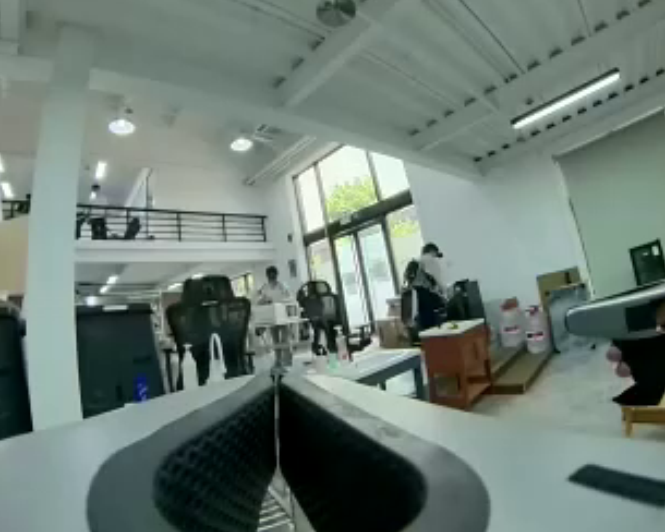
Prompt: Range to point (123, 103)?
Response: 5.72 m

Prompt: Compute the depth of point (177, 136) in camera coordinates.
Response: 7.49 m

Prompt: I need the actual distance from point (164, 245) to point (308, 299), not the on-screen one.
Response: 5.03 m

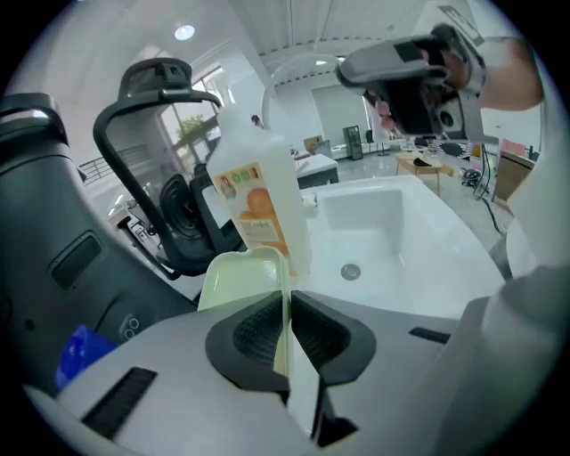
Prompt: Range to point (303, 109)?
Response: 3.65 m

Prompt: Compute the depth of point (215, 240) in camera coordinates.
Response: 0.50 m

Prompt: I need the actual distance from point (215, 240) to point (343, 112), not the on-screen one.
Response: 5.47 m

